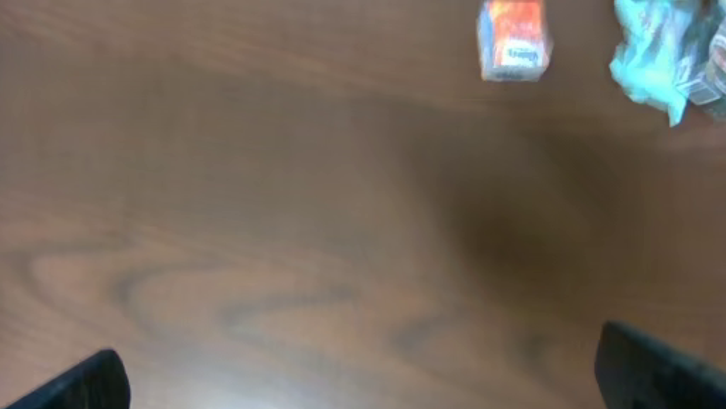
The range from the camera to the point at (254,132) is 42.2 centimeters.
Seen from the camera, the point at (241,278) lies at a depth of 37.7 centimeters.
The point at (450,128) has a depth from the camera of 42.2 centimeters.
